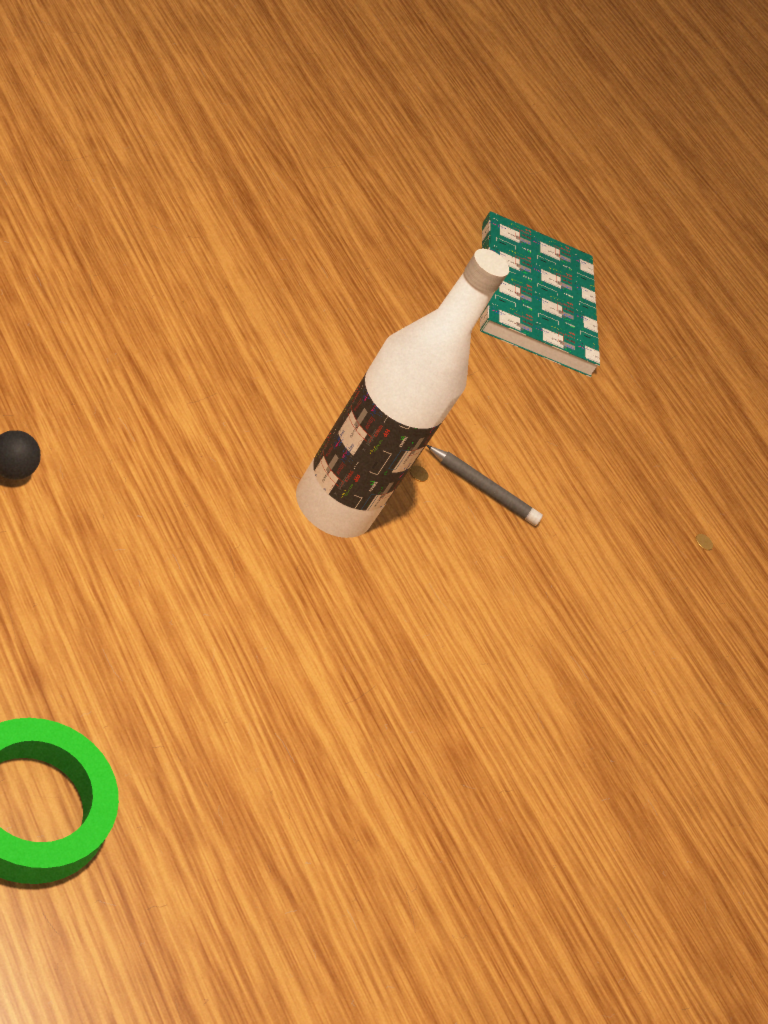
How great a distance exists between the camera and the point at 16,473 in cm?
112.6

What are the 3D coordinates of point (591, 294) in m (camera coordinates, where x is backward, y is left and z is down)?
(-1.668, -0.243, -0.255)

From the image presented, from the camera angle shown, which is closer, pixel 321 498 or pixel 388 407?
pixel 388 407

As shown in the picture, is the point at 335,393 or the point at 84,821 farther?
the point at 335,393

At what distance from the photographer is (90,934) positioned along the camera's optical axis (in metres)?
0.938

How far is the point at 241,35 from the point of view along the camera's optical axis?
5.677ft

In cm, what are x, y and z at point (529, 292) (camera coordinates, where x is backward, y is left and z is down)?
(-161.3, -16.5, -24.9)

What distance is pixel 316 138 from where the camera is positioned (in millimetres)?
1659

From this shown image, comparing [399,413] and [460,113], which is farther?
[460,113]

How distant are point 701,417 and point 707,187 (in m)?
0.524

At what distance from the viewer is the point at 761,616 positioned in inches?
57.42

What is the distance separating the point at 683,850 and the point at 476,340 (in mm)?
600

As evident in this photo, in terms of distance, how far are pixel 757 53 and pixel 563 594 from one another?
145.0 centimetres

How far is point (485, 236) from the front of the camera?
1.667 m

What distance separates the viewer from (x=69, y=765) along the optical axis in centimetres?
99.5

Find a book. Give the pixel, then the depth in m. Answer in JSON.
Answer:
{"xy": [542, 296], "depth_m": 1.620}

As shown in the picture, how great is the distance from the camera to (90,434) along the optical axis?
1215 millimetres

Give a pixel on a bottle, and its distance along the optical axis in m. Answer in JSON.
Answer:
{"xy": [397, 407], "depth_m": 1.154}

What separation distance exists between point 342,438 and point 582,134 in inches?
36.65
